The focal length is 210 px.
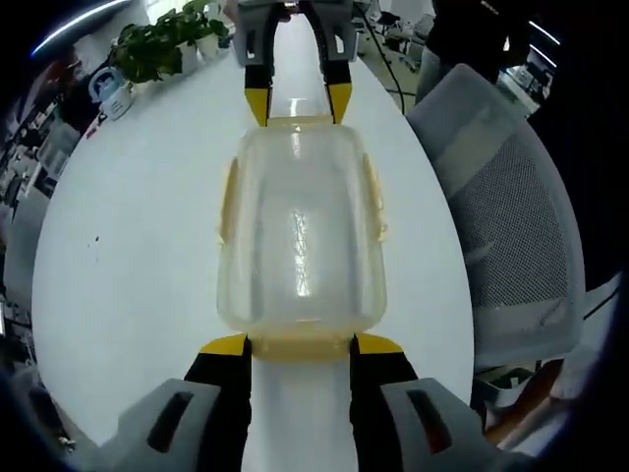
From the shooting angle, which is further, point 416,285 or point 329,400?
point 416,285

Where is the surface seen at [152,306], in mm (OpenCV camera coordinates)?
(-199, 86, 199)

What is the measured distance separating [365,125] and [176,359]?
431 millimetres

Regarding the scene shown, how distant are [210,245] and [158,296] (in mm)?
100

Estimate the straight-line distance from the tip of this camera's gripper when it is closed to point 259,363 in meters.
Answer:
0.108

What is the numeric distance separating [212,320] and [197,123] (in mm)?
350

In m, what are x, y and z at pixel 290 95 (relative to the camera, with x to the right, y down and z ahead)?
(-0.037, -0.276, 0.333)

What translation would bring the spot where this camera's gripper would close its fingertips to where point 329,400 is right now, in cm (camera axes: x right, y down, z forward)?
(2.3, 11.7, 4.2)

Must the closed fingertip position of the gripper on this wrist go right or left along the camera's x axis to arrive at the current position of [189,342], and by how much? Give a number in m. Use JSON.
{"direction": "left", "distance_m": 0.134}

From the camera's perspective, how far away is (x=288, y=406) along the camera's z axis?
16.4 cm

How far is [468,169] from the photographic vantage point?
230 mm

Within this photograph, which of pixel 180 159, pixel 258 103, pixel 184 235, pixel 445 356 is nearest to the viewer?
pixel 258 103

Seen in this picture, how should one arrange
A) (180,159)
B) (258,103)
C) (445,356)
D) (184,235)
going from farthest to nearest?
(180,159) > (184,235) > (445,356) > (258,103)

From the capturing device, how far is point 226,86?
364mm

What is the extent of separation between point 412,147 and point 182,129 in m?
0.423

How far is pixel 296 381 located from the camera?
0.574ft

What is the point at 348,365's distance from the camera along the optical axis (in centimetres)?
18.0

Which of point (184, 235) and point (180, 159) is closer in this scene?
point (184, 235)

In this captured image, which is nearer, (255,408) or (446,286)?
(255,408)

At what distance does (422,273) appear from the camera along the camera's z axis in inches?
8.40

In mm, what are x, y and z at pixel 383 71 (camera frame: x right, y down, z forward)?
(882, -1986, 1756)

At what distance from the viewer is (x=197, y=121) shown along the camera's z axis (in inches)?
12.47

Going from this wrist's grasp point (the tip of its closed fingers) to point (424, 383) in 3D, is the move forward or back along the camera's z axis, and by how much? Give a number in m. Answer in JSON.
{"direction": "back", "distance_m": 0.067}

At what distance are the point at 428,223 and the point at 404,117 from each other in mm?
227

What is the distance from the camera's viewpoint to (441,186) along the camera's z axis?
27.9 cm

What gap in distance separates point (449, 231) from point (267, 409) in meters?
0.307

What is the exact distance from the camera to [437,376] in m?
0.168
